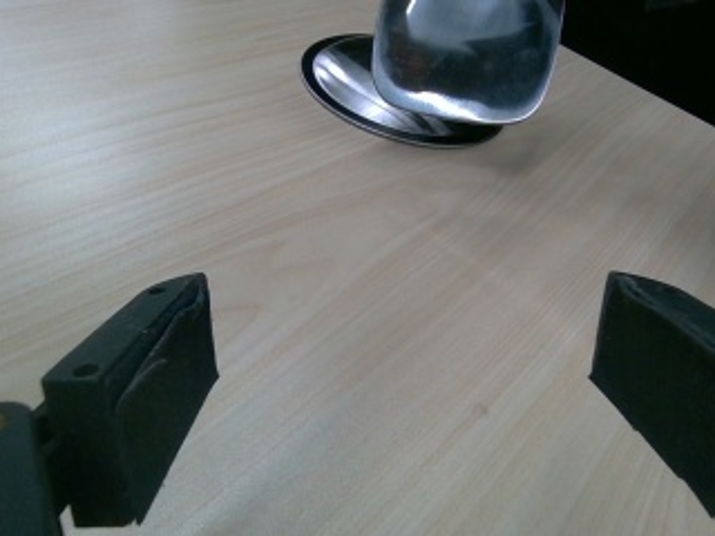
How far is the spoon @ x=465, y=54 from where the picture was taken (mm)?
About 255 millimetres.
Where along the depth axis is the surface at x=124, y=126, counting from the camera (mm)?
251 millimetres from the camera.
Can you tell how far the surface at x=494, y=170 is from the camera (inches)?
I'd estimate 11.6 inches.
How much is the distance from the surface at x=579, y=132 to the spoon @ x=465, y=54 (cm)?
My estimate is 14.6 centimetres.
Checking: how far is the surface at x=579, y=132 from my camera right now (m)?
Approximately 0.354 metres.
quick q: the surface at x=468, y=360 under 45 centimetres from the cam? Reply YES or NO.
YES
